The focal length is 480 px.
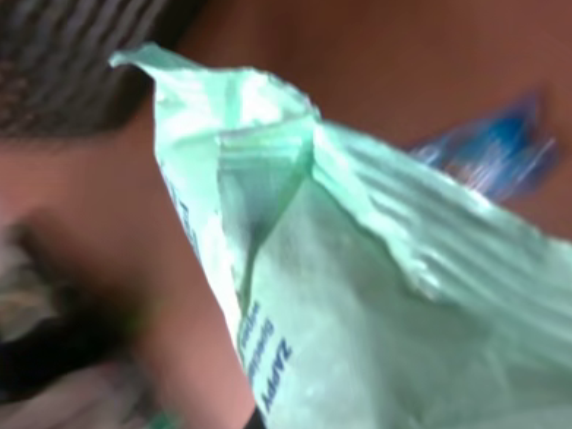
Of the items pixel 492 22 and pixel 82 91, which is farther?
pixel 82 91

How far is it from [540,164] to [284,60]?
256mm

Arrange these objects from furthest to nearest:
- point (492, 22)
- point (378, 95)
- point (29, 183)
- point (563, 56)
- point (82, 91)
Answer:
point (29, 183)
point (82, 91)
point (378, 95)
point (492, 22)
point (563, 56)

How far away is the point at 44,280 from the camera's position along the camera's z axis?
632 mm

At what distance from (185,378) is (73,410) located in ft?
0.385

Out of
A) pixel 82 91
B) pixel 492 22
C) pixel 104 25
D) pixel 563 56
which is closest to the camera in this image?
pixel 563 56

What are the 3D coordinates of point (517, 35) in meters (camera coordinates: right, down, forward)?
(0.179, -0.139, 0.343)

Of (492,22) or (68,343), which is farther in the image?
(68,343)

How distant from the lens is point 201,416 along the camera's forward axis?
0.507 m

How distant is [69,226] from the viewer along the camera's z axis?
627 mm

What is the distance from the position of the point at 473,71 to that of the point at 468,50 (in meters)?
0.018

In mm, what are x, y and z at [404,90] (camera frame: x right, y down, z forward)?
(102, -107, 394)

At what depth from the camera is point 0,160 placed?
28.16 inches

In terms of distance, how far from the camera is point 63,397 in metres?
0.529

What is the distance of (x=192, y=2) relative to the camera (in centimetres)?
49.7

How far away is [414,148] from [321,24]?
0.154m

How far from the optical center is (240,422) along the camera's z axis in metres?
0.481

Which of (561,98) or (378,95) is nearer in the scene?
(561,98)

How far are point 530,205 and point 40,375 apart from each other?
1.655 feet

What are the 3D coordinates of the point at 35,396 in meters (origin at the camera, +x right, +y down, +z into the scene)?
(-0.247, 0.181, 0.514)

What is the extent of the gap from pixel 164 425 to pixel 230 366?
0.108 meters

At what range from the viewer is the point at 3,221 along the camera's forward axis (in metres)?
0.705

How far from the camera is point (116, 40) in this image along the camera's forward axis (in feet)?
1.542
